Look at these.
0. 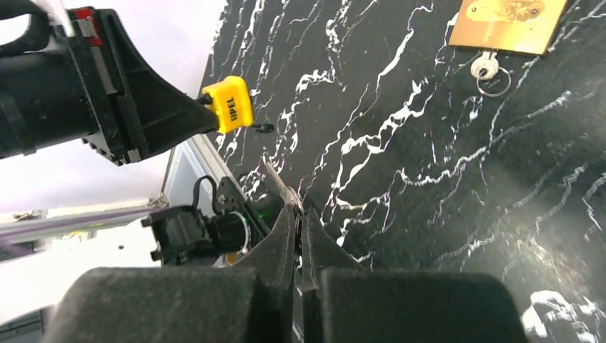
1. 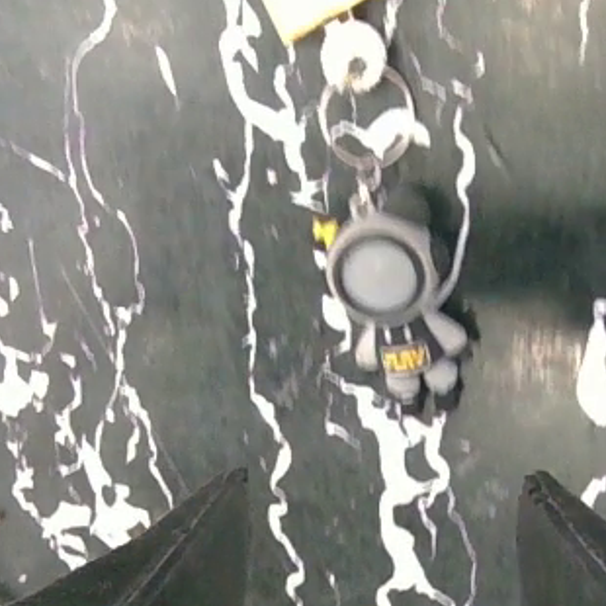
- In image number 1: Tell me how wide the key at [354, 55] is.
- Around 1.6 cm, I'd say.
